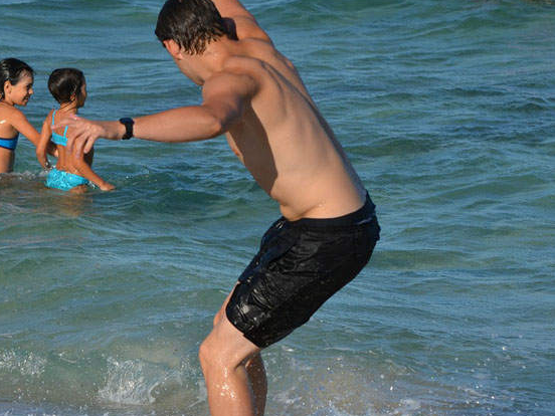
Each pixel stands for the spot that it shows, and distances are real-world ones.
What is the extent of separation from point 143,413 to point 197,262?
4.26 m

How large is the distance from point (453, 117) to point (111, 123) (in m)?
17.0

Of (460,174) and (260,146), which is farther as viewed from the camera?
(460,174)

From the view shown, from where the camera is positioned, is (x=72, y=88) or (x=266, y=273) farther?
(x=72, y=88)

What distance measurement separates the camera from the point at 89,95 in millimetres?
25803

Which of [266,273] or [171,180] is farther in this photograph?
[171,180]

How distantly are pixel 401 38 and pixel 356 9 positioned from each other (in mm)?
3201

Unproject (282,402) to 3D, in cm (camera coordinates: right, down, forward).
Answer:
(2, 100, 1120)

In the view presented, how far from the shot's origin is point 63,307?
13.6 meters

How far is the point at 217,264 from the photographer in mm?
15391

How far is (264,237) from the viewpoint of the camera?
8445 millimetres

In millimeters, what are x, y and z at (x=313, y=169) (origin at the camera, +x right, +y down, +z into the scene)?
(130, -141, 7966)

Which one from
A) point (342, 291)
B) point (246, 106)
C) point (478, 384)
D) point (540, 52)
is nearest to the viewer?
point (246, 106)

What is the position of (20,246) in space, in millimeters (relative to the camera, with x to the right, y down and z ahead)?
(-1816, 274, 15399)

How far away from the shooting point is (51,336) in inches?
502

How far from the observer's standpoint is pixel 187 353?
40.0 feet

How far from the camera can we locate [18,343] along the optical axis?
41.1ft

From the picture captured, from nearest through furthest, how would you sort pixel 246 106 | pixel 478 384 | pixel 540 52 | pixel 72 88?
pixel 246 106
pixel 478 384
pixel 72 88
pixel 540 52

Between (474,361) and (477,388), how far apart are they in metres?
0.72

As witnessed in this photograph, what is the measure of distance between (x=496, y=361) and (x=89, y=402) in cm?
237

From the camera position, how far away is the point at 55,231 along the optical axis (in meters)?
16.3

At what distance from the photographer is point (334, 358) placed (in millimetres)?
12119

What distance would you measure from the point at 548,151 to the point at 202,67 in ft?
44.4
